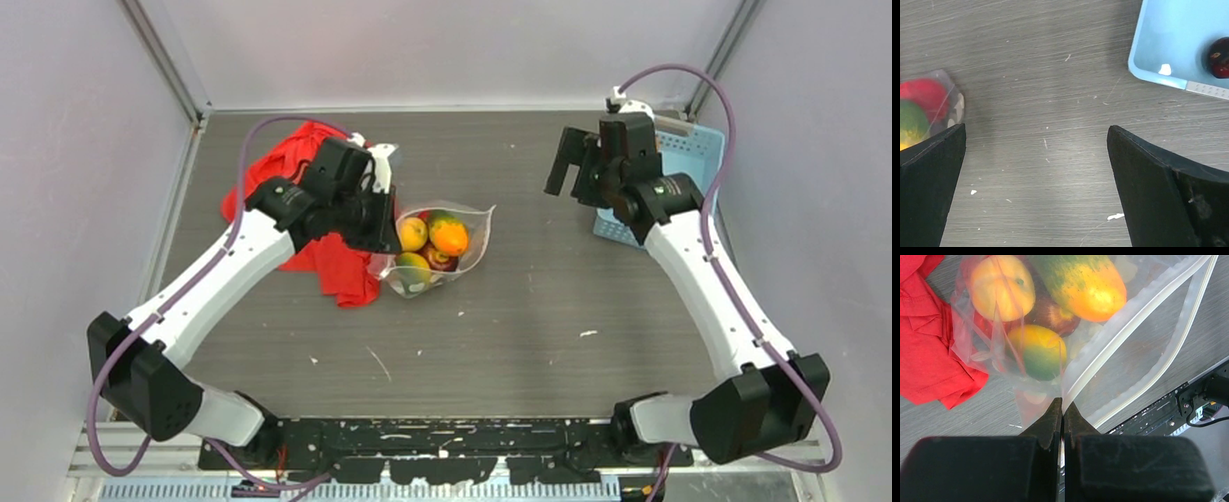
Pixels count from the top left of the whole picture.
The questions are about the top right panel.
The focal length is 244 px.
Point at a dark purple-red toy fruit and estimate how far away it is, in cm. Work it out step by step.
Position in the image: (1223, 57)
Edges: (1222, 38), (1222, 78)
Size in pixels = 78 - 38 = 40 px
Physical size ~ 4.9 cm
Depth = focal length * physical size / size in pixels = 244 * 4.9 / 40 = 29.9 cm
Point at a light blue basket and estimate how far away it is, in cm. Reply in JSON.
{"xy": [1178, 6], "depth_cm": 33.2}
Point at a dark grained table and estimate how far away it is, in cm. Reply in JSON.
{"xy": [1042, 42], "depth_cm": 38.0}
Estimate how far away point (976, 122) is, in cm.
40.8
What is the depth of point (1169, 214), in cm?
7.9
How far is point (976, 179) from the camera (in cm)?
41.0
